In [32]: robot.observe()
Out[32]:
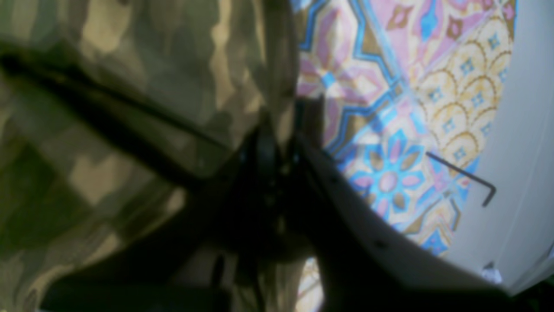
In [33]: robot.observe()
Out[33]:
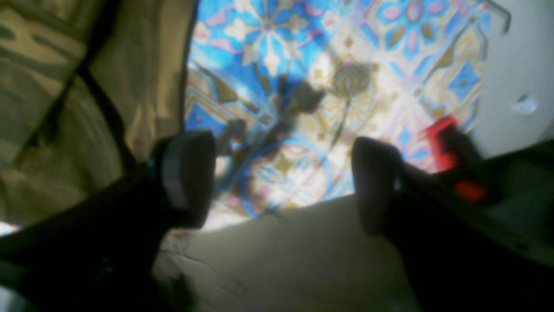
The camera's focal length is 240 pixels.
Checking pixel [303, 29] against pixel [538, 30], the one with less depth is pixel [303, 29].
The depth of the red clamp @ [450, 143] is 0.228 m.
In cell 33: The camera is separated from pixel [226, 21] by 0.158 m.
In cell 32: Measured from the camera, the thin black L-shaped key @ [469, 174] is 0.190 m away.
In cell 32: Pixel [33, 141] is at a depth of 0.110 m.
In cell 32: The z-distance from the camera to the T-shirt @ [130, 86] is 0.112 m.
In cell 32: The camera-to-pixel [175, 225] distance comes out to 0.063 m.
